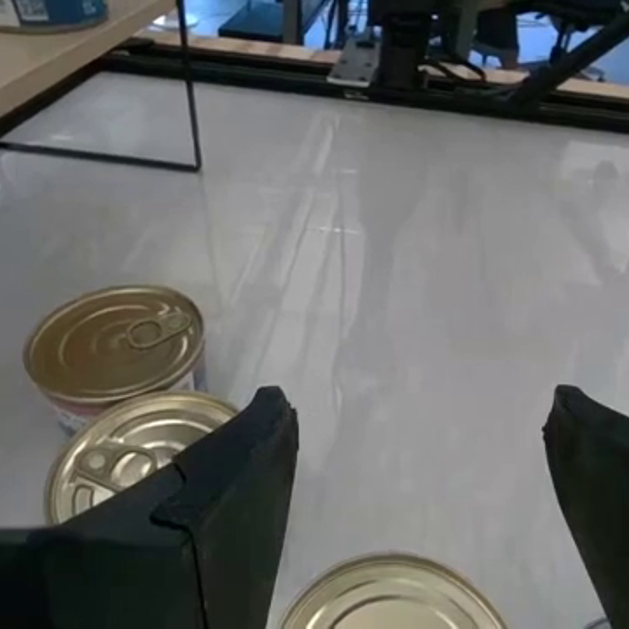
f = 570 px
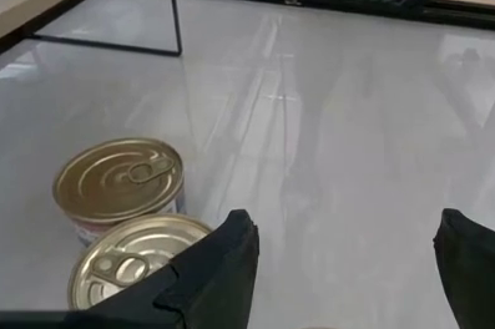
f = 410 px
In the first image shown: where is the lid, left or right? left
